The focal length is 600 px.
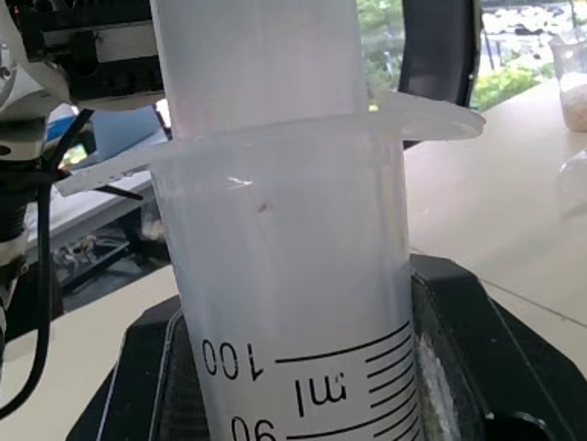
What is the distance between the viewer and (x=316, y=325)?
0.239 ft

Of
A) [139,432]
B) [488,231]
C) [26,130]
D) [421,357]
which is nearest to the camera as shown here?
[139,432]

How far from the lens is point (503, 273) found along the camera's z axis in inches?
17.21

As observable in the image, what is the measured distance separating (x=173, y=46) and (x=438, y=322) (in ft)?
0.159

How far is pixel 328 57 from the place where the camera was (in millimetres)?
77

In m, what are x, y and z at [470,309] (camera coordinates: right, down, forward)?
(0.022, 0.011, 0.075)

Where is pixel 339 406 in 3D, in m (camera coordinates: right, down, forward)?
(0.006, 0.023, 0.074)

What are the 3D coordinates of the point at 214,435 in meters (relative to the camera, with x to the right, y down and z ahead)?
(-0.011, 0.029, 0.079)

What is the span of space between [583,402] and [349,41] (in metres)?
0.050

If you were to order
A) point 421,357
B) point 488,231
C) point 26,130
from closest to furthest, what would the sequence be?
1. point 421,357
2. point 26,130
3. point 488,231

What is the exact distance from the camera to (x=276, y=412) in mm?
74

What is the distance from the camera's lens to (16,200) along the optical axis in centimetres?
25.5

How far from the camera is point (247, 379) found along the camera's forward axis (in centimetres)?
7.4

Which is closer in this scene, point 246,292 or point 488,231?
point 246,292

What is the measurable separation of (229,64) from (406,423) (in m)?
0.052

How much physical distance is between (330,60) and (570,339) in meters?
0.325

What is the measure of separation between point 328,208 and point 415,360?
2.6cm

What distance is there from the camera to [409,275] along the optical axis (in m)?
0.082

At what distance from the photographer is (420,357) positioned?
0.083 metres

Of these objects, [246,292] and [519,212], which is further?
[519,212]

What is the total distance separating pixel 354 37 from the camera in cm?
8.1

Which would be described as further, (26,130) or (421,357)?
(26,130)

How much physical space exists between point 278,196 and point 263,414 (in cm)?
2.7
